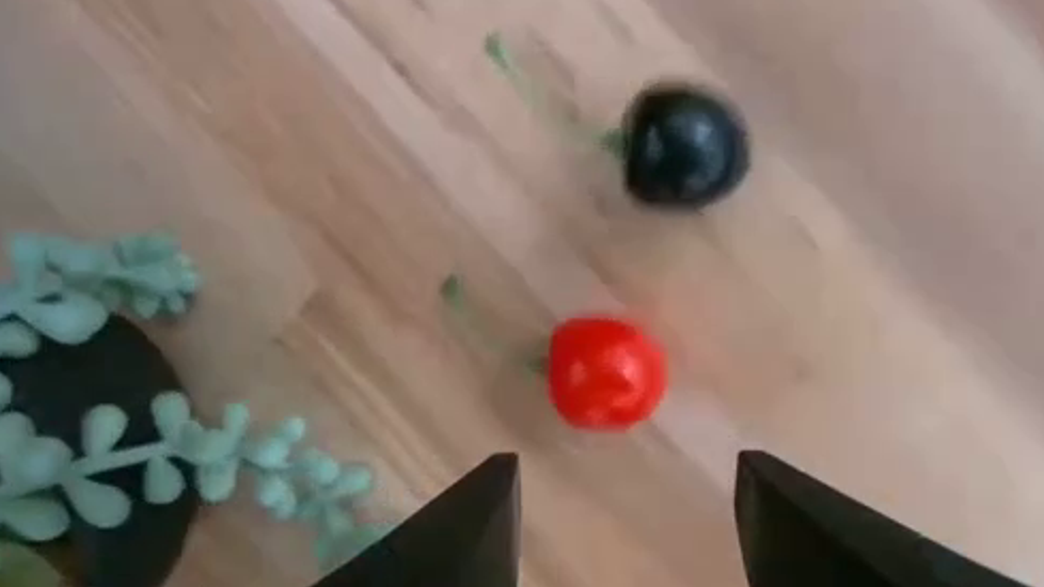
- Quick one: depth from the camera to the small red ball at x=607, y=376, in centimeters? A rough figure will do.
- The small red ball at x=607, y=376 lies at roughly 14 cm from the camera.
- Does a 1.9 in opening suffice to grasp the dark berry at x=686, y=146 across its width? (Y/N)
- Y.
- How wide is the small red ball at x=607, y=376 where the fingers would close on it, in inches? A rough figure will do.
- The real-world width of the small red ball at x=607, y=376 is close to 1 in.
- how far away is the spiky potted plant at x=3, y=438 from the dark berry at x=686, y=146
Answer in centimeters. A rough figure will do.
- The distance of the dark berry at x=686, y=146 from the spiky potted plant at x=3, y=438 is about 13 cm.
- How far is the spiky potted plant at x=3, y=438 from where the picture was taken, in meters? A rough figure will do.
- Along the camera's viewing axis, the spiky potted plant at x=3, y=438 is 0.12 m out.
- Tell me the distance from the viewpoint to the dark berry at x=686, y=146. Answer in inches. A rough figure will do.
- In camera coordinates, the dark berry at x=686, y=146 has a depth of 5 in.
